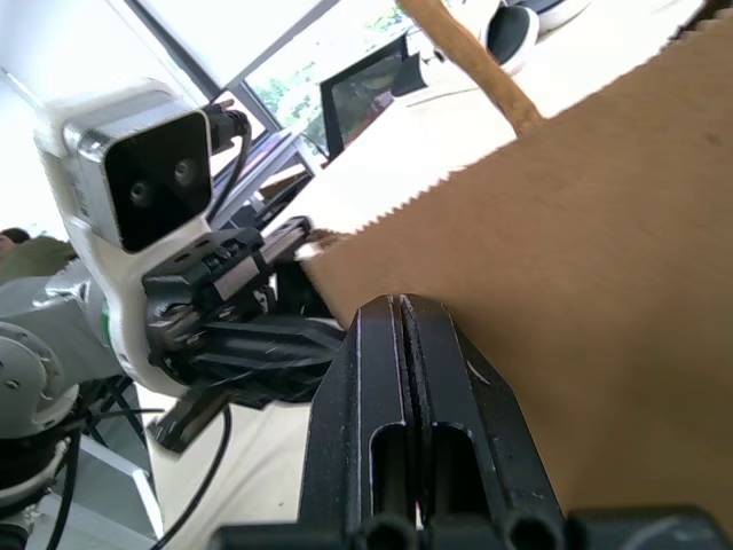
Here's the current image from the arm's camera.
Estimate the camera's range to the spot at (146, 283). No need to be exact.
Approximately 15 cm.
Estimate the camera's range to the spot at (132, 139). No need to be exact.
Approximately 13 cm.
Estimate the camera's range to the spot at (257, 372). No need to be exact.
Approximately 14 cm.
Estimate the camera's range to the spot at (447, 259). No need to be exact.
Approximately 9 cm.
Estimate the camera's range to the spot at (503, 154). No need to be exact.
Approximately 7 cm.
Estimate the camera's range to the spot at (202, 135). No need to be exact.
Approximately 15 cm.
